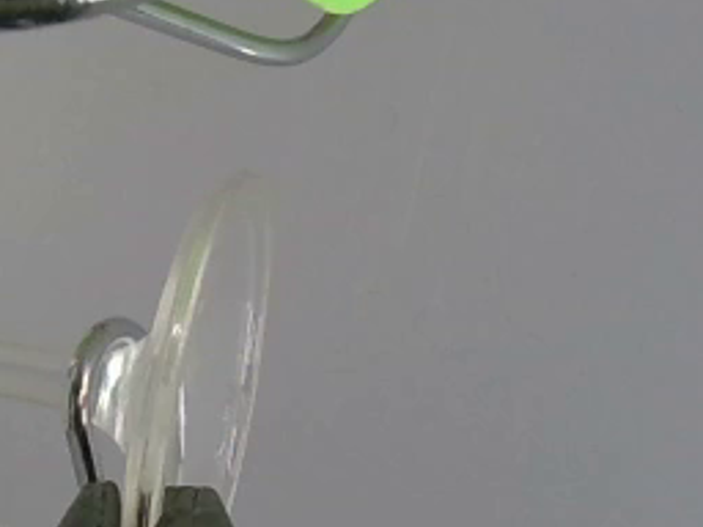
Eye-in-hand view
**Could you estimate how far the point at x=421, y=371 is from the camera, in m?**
approximately 0.515 metres

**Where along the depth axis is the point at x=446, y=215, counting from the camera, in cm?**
approximately 48.9 centimetres

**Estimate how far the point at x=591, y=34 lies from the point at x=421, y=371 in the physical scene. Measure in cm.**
approximately 16.6 centimetres

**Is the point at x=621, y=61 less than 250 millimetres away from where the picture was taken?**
nope

